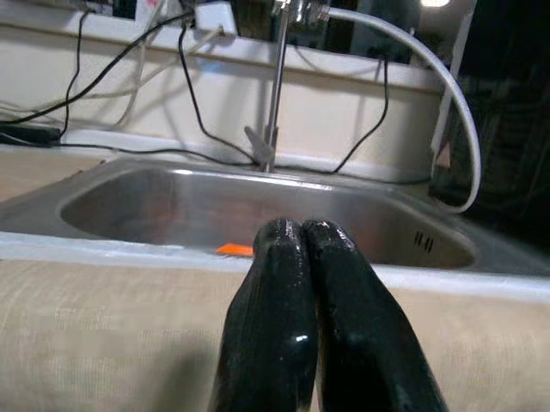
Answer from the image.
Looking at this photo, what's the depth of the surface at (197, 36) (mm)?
Its depth is about 623 mm.
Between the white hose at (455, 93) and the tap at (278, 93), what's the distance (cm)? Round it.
The distance is about 31 cm.
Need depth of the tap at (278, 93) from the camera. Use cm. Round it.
Maybe 64 cm.
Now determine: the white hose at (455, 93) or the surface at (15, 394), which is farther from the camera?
The white hose at (455, 93) sits farther back.
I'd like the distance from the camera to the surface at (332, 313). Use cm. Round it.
It's about 6 cm away.
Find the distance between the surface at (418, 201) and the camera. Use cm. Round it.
It's roughly 61 cm from the lens.
